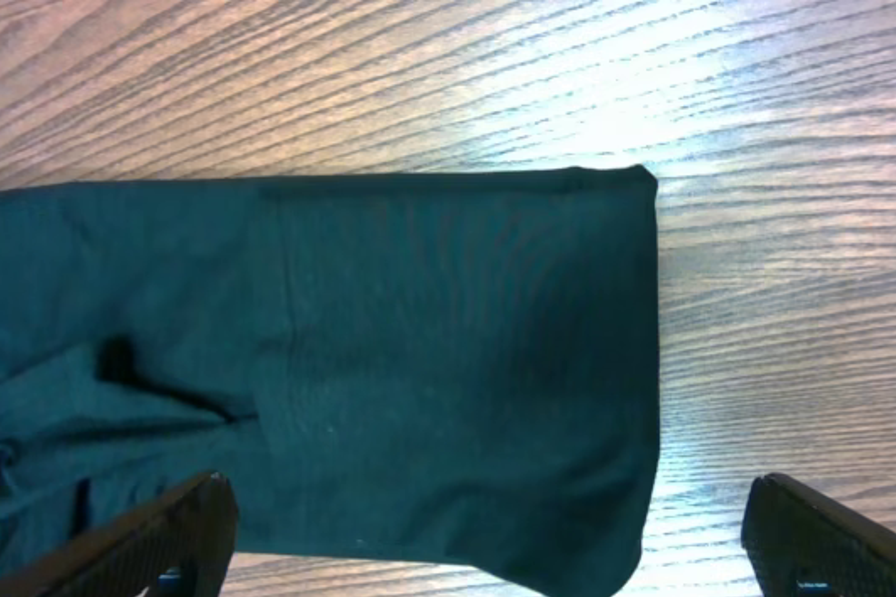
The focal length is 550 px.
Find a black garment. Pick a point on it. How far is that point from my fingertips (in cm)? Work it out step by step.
Where the fingertips would meet: at (488, 502), depth ~ 9.5 cm
Black garment: at (365, 339), depth ~ 26.7 cm
Forward = object depth - fingertip depth = 26.7 - 9.5 = 17.2 cm
Right of the fingertips ~ -6.0 cm
Down from the fingertips ~ -1.6 cm
Straight-line distance = sqrt(forward**2 + right**2 + down**2) = sqrt(17.2**2 + (-6.0)**2 + (-1.6)**2) = 18.3 cm
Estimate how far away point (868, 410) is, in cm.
22.9
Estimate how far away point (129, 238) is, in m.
0.30
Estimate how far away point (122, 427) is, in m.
0.30
